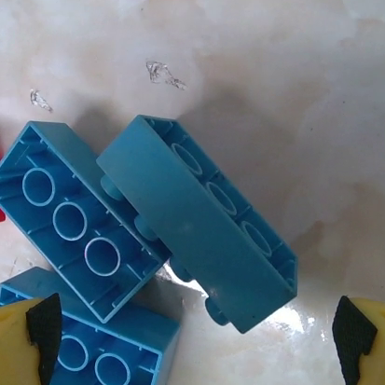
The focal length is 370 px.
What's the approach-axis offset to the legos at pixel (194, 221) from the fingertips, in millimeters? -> 14 mm
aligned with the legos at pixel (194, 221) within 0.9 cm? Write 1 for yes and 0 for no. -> 0
